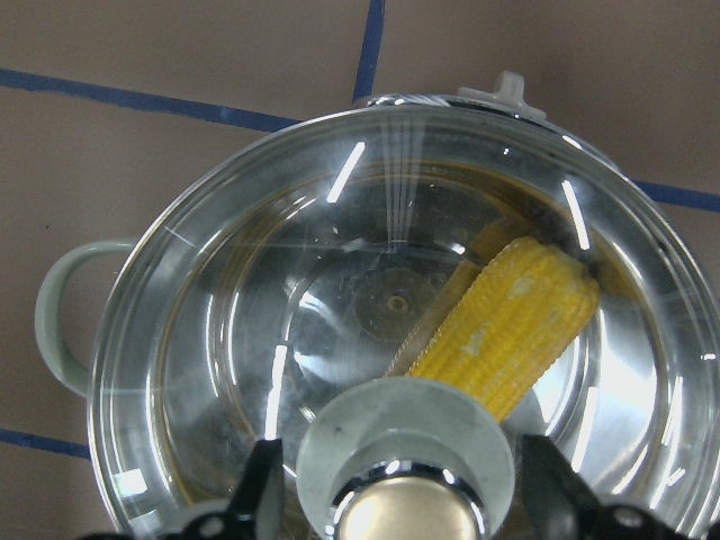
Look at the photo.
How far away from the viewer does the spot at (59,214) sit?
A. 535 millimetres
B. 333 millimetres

B

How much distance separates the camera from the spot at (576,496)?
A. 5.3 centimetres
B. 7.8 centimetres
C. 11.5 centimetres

C

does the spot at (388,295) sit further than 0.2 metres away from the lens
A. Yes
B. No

A

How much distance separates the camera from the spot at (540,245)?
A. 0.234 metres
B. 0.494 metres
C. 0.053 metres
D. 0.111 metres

A

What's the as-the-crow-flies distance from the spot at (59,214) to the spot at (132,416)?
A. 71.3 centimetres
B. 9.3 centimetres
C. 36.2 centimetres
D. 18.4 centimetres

D

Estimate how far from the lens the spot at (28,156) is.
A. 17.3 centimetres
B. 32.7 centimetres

B

